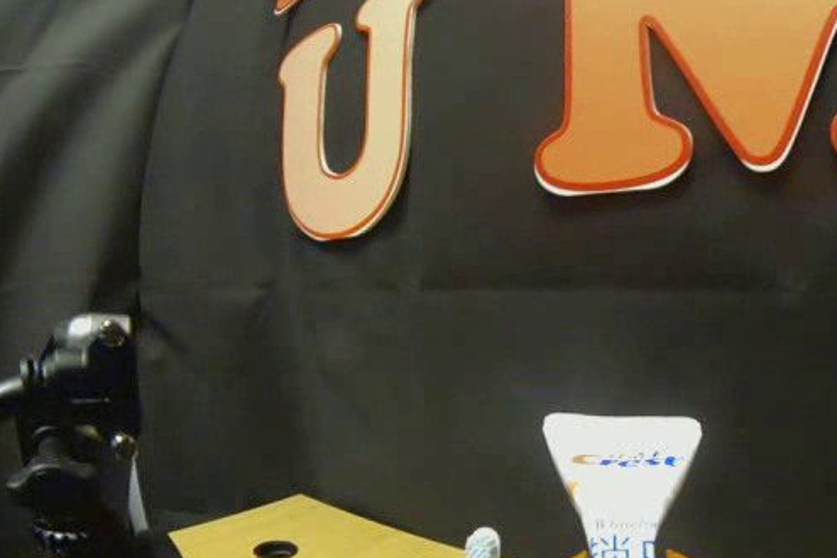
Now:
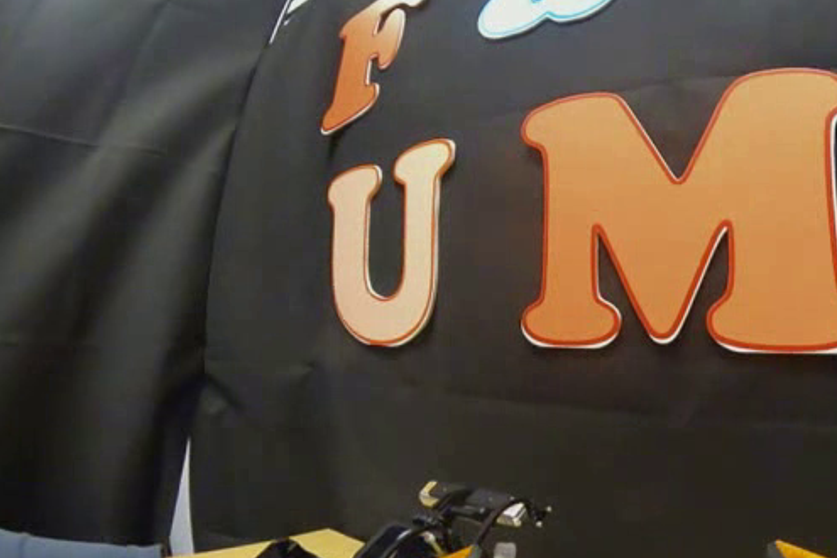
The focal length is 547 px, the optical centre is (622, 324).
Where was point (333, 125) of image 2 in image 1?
[288, 3]
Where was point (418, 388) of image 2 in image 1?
[391, 289]
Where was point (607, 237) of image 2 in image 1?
[664, 31]
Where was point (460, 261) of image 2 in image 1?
[442, 101]
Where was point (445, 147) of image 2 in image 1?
out of view
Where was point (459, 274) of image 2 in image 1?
[439, 118]
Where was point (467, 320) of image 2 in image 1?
[452, 177]
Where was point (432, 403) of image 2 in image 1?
[407, 309]
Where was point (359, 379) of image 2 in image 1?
[317, 292]
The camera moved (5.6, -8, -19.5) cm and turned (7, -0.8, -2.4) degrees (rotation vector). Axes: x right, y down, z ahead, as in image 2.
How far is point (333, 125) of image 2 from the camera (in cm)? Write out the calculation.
Same point in image 1: (288, 3)
Lens distortion: too large to triangulate
Depth ~ 78.7 cm
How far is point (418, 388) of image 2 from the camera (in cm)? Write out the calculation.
Same point in image 1: (391, 289)
Lens distortion: too large to triangulate
Depth ~ 66.3 cm
